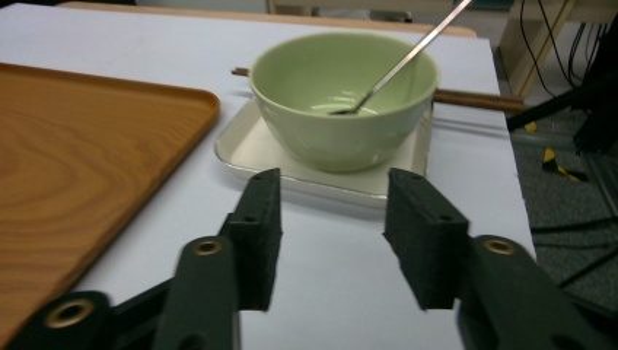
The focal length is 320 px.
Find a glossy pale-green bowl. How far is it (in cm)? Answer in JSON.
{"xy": [314, 75], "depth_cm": 25.6}
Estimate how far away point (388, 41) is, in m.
0.236
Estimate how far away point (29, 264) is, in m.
0.182
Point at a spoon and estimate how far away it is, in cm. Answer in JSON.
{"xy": [430, 37], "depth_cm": 21.5}
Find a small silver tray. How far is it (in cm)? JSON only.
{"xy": [249, 150], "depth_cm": 25.0}
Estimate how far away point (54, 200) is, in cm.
21.7
